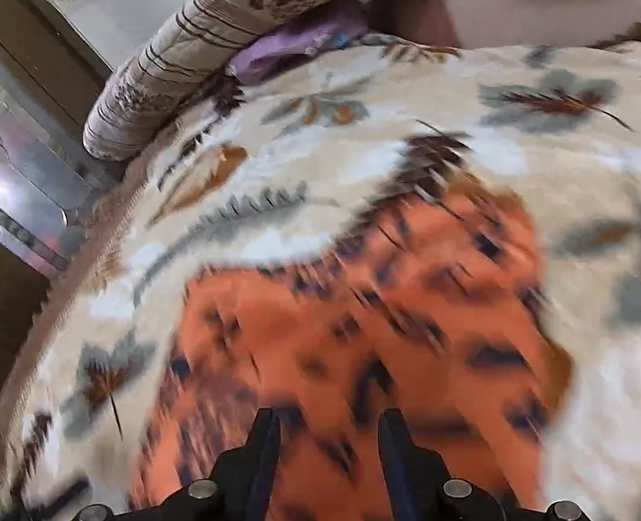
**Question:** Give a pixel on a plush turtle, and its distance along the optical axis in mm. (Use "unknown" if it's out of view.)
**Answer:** unknown

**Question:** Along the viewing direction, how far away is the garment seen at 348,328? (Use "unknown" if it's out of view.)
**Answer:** About 201 millimetres from the camera.

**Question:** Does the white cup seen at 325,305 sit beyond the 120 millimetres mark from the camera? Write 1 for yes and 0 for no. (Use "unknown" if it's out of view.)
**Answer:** unknown

